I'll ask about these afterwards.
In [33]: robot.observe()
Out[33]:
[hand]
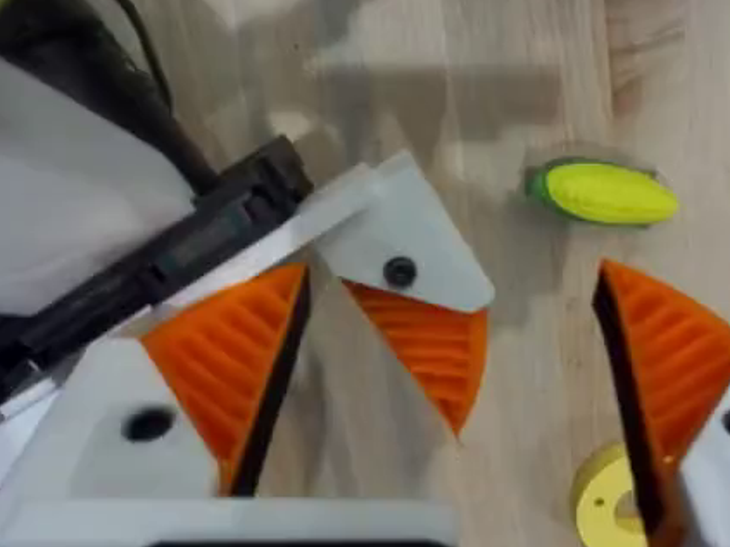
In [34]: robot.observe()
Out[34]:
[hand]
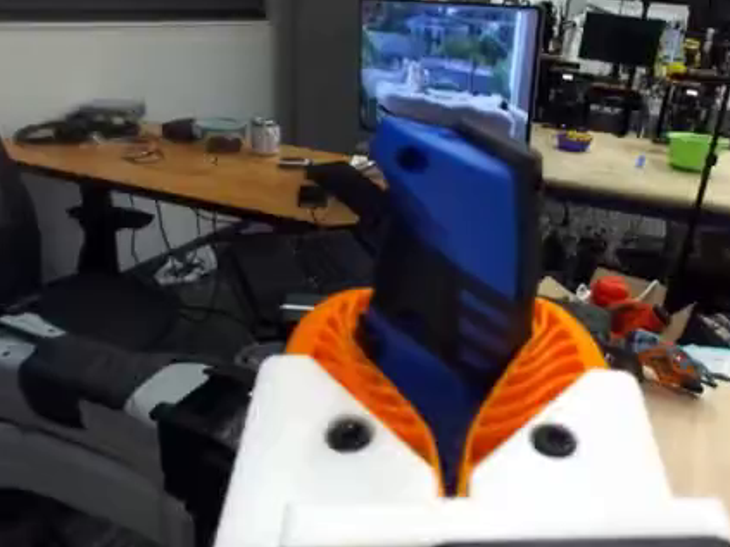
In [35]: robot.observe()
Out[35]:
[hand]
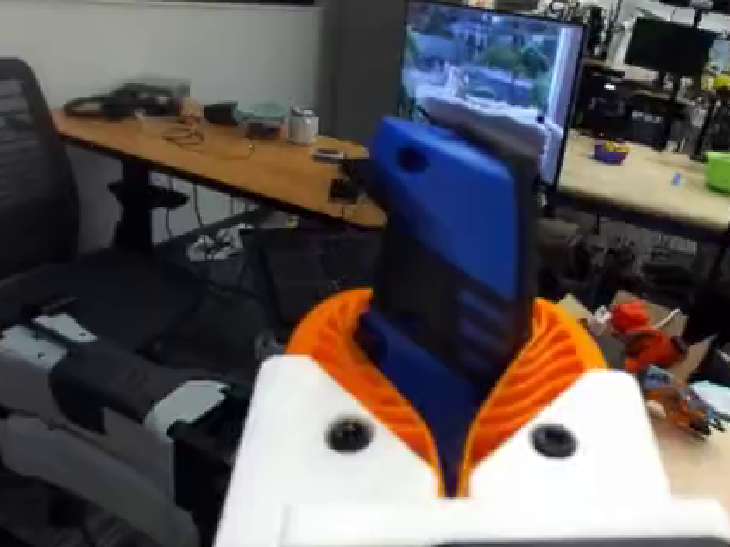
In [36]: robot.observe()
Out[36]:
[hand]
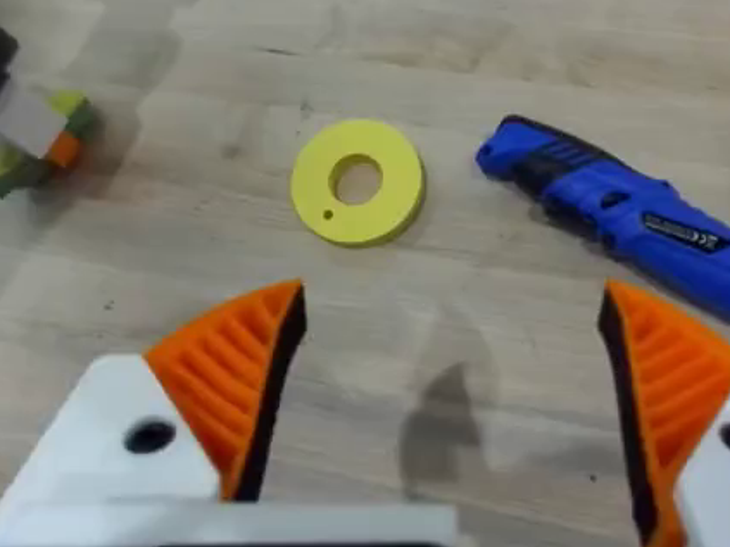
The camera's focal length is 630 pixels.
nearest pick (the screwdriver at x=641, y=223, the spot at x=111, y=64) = The screwdriver at x=641, y=223.
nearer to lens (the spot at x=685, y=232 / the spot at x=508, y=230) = The spot at x=685, y=232.
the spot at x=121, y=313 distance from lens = 45.7cm.
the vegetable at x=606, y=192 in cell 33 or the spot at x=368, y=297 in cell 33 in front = The spot at x=368, y=297 in cell 33.
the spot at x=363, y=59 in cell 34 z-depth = 170.9cm.
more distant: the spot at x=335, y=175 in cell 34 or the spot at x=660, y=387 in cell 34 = The spot at x=335, y=175 in cell 34.
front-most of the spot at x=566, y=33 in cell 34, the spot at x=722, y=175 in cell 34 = The spot at x=722, y=175 in cell 34.
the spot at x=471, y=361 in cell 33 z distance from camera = 21.9cm.
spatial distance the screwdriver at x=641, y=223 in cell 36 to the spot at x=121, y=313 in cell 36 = 34.8cm.
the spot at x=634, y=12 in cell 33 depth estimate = 34.5cm.
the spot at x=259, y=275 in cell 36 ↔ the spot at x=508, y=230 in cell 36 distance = 17.2cm.
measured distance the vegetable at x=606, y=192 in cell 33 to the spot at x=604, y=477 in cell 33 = 19.5cm.
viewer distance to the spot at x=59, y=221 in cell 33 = 16.1cm.
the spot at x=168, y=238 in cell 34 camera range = 293.6cm.
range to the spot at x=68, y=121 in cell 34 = 206.0cm.
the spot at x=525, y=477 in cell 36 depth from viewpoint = 37.4cm.
